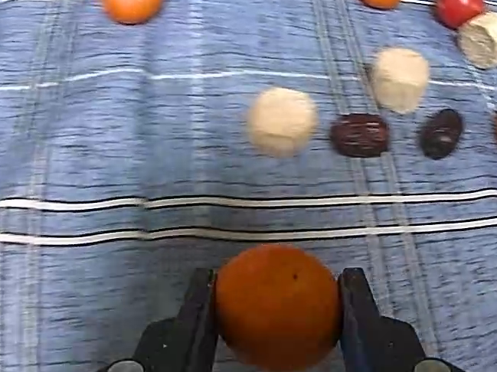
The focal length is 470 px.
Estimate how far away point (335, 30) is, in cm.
25.5
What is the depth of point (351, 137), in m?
0.201
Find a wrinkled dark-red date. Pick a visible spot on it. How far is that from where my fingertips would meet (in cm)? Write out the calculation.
Where the fingertips would meet: pixel (278, 280), depth ≈ 13.1 cm
Wrinkled dark-red date: pixel (359, 135), depth ≈ 20.0 cm
Forward = object depth − fingertip depth = 20.0 − 13.1 = 6.9 cm
Right of the fingertips ≈ 3.5 cm
Down from the fingertips ≈ -4.4 cm
Total distance = √(forward² + right² + down²) = √(6.9² + 3.5² + (-4.4)²) = 8.9 cm
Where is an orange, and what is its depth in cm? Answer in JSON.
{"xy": [274, 294], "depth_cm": 10.2}
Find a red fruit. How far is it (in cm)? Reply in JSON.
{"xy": [457, 4], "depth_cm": 25.5}
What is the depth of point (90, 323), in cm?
15.3
